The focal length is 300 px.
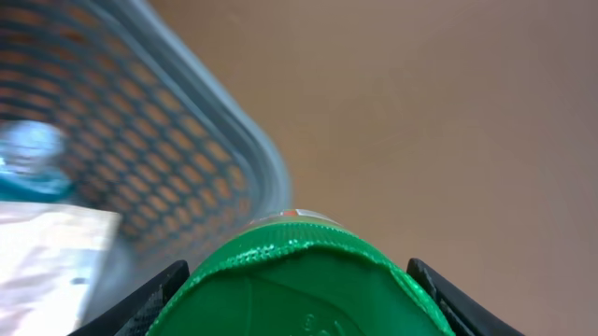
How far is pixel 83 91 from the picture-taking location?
317 millimetres

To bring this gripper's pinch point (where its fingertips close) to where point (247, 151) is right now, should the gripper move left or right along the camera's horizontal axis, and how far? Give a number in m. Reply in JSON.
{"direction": "left", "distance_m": 0.052}

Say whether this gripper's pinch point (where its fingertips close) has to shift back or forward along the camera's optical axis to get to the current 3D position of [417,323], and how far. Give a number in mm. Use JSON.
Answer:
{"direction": "back", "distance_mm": 33}

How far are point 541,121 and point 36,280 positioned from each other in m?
0.683

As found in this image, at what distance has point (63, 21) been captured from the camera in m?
0.271

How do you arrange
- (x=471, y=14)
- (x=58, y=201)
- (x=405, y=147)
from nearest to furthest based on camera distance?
(x=58, y=201) → (x=471, y=14) → (x=405, y=147)

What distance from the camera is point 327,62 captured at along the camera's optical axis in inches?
21.09

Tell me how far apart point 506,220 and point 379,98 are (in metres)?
0.338

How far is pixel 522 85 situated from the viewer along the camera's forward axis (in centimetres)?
46.9

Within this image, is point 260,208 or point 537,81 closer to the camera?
point 260,208

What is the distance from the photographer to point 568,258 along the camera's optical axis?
0.565 meters

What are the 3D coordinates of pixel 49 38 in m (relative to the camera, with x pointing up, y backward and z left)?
(0.121, -0.278, 0.233)

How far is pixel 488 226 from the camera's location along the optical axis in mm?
585

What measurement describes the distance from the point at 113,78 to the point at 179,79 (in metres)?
0.070

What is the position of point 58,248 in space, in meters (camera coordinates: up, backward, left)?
(-0.073, -0.274, 0.221)

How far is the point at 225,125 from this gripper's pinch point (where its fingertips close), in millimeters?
240

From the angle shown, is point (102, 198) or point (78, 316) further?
point (102, 198)

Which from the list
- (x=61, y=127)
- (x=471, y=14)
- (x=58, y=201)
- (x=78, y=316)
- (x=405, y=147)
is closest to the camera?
(x=58, y=201)

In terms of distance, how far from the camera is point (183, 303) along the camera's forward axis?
6.0 cm

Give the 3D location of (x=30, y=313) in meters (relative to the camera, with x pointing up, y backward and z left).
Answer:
(-0.129, -0.268, 0.240)

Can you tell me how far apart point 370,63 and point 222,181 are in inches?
13.41

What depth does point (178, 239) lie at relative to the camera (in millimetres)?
360

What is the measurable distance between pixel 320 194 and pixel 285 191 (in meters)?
0.374

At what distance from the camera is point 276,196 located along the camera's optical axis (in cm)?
28.2

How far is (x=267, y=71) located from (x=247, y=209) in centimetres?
34.6

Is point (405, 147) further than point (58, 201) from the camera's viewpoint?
Yes

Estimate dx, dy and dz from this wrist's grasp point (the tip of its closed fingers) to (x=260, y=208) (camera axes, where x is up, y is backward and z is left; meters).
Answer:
(-0.004, -0.194, 0.037)
